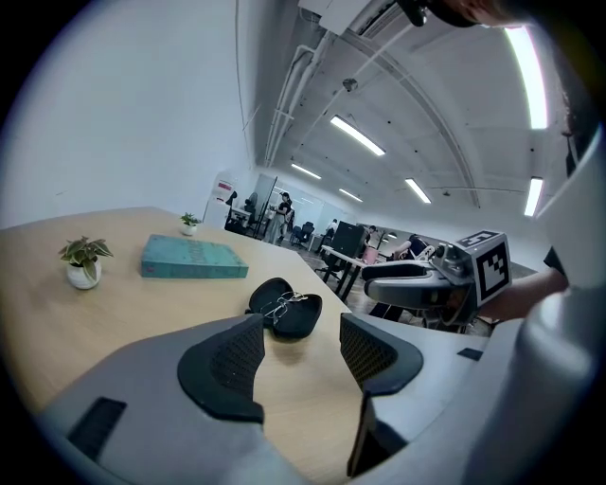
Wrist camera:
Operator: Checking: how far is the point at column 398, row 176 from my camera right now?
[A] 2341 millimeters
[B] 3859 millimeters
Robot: [B] 3859 millimeters
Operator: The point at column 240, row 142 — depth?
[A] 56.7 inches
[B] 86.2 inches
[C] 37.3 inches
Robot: [B] 86.2 inches
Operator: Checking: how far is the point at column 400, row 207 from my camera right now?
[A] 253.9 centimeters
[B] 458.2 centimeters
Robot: [B] 458.2 centimeters
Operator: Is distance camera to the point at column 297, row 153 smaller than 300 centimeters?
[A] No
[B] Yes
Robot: [A] No
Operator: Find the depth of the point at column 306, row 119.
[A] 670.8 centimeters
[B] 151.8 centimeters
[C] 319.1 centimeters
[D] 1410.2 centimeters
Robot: [C] 319.1 centimeters
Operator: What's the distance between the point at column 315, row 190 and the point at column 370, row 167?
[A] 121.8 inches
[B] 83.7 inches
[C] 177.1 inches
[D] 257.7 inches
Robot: [B] 83.7 inches
